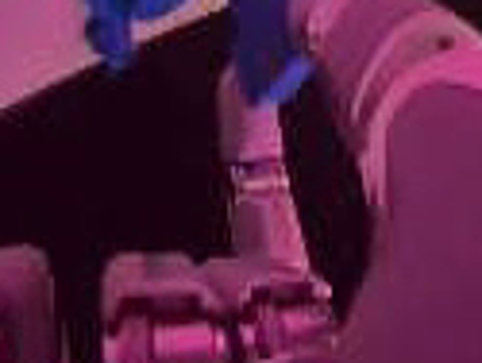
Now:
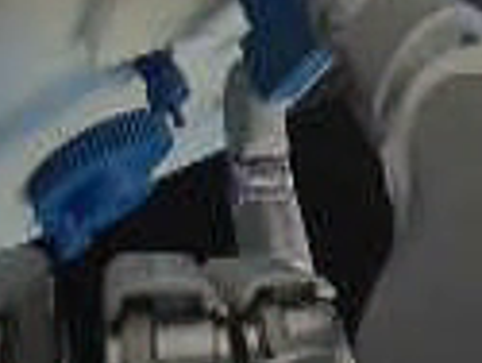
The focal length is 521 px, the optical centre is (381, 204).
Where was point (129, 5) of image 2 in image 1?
out of view
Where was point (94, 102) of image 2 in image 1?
out of view
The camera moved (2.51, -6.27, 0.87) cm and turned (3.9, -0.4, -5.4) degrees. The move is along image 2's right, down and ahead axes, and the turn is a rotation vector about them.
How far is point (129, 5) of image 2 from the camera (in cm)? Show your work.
Match in image 1: out of view, so can't triangulate
Depth: about 10.3 cm
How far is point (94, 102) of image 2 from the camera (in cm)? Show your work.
Match in image 1: out of view, so can't triangulate
Depth: about 14.9 cm
